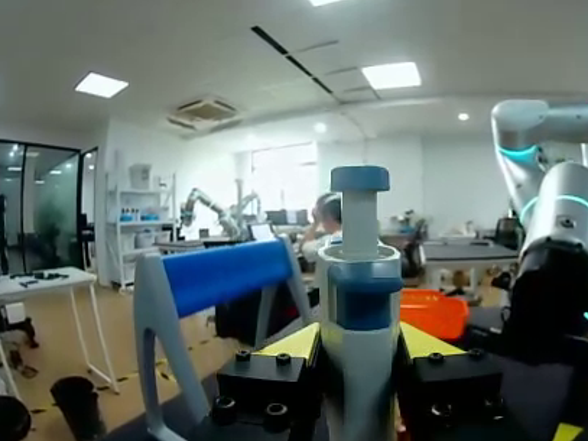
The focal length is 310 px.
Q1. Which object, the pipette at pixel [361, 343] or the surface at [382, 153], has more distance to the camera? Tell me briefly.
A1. Probably the surface at [382, 153].

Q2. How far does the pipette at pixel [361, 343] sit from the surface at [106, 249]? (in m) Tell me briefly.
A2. That's roughly 5.07 m.

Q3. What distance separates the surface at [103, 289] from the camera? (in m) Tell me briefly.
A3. 3.88 m.

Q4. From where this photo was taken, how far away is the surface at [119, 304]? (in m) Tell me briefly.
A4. Roughly 3.31 m.

